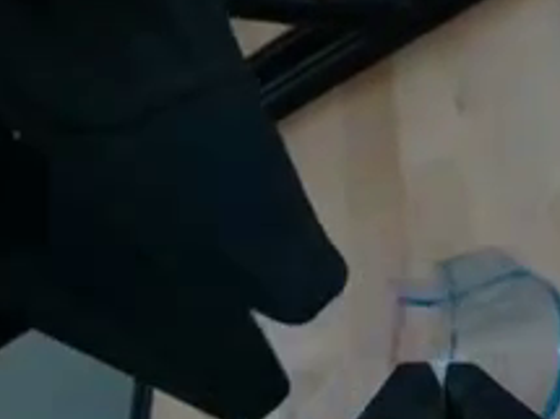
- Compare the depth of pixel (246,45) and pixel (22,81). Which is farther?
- Pixel (246,45) is farther.
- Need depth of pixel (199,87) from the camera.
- Estimated at 11.5 centimeters.
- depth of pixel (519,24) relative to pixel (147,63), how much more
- That's about 41.1 centimeters.
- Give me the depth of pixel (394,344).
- Maybe 44.4 centimeters.
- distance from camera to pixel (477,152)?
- 48.6 centimeters.
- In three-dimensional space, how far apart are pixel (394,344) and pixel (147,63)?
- approx 35.1 centimeters
